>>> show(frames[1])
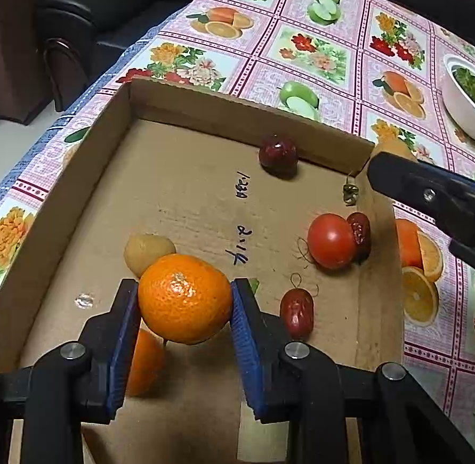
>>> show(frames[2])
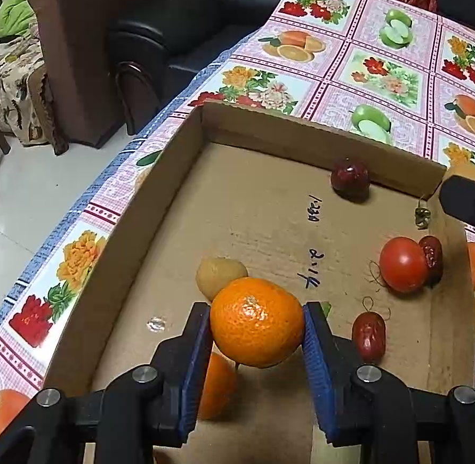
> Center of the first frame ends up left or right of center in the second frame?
Right.
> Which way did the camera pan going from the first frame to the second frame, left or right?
Left.
